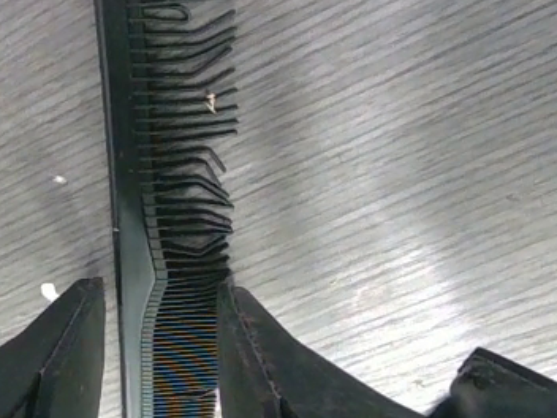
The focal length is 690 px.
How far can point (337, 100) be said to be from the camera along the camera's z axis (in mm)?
133

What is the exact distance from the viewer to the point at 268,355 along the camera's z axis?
3.96 inches

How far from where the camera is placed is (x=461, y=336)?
16.9 centimetres

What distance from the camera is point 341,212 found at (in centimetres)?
14.6

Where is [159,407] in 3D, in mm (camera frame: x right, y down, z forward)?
(-30, 50, 167)

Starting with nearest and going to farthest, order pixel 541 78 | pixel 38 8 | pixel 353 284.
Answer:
pixel 38 8, pixel 541 78, pixel 353 284

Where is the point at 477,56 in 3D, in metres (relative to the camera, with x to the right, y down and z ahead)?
(0.036, -0.028, 0.132)

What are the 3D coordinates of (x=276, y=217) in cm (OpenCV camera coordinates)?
(-0.1, 0.2, 14.5)

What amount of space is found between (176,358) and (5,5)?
88mm

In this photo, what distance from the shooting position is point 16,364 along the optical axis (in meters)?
0.091

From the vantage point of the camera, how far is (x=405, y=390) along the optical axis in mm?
176

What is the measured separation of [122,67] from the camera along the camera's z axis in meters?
0.122

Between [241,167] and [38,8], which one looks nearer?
[38,8]

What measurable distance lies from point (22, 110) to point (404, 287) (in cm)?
9.1

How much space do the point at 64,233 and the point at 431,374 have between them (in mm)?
95

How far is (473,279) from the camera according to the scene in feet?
0.524

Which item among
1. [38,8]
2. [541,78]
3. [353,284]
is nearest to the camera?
[38,8]

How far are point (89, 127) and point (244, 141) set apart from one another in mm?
30

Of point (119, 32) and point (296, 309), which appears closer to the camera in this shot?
point (119, 32)

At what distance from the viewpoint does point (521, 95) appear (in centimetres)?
13.8

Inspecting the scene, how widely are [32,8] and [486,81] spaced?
0.278ft

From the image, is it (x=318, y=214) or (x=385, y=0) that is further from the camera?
(x=318, y=214)

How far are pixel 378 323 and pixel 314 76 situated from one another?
0.063 meters
